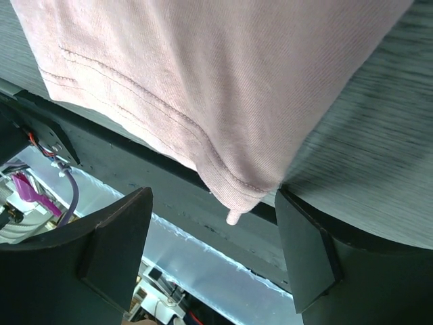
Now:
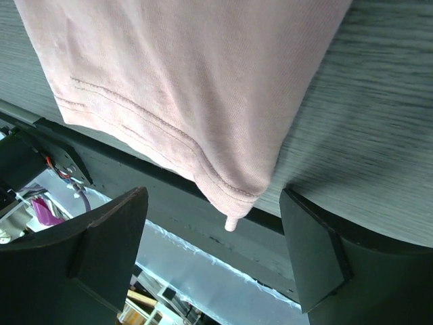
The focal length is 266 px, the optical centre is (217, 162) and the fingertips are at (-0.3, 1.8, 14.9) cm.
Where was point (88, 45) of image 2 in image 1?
[81, 9]
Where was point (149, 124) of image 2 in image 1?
[149, 107]
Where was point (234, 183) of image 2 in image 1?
[244, 177]
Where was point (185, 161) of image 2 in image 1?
[187, 149]
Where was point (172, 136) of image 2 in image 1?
[175, 121]
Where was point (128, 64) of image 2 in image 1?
[130, 36]
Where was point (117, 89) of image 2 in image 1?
[114, 64]
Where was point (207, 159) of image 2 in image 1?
[214, 149]
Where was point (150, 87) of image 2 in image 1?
[154, 64]
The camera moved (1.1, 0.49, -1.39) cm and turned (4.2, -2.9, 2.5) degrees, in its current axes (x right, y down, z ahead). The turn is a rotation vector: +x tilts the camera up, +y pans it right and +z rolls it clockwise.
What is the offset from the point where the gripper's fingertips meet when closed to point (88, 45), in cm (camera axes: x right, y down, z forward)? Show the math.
Same point in image 1: (81, 9)
Lens distortion: small
Corrected for the turn = (81, 9) rotated by (-4.2, 2.9, -2.5) degrees = (96, 43)
Shift in x = 96 - 88 = 8 px, too small to triangulate
Estimated depth ≈ 14.0 cm
Right of the camera = (x - centre x) · depth / focal length = (88 - 217) · 14.0 / 266 = -6.8 cm
Down from the camera = (y - centre y) · depth / focal length = (45 - 162) · 14.0 / 266 = -6.2 cm
From the fingertips = (right, down, depth) - fingertips = (-6.8, -6.2, 14.0) - (-0.3, 1.8, 14.9) = (-6.5, -8.0, -0.9) cm
Is that point where the fingertips would close? no
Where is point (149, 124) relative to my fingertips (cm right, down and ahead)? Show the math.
Same point in image 1: (149, 107)
Lens distortion: small
Corrected for the turn = (149, 107) rotated by (-4.2, 2.9, -2.5) degrees = (162, 130)
Shift in x = 162 - 149 = 13 px
Pixels from centre = 162 - 217 = -55 px
Depth = (focal length · move right - pixels from centre · move ahead) / shift = (266 · 1.1 - (-55) · (-1.39)) / 13 = (292.6 - 76.45) / 13 = 216.15 / 13 = 16.6 cm
Right of the camera = (x - centre x) · depth / focal length = (149 - 217) · 16.6 / 266 = -4.2 cm
Down from the camera = (y - centre y) · depth / focal length = (124 - 162) · 16.6 / 266 = -2.4 cm
From the fingertips = (right, down, depth) - fingertips = (-4.2, -2.4, 16.6) - (-0.3, 1.8, 14.9) = (-3.9, -4.2, 1.7) cm
Is that point where the fingertips would close? no
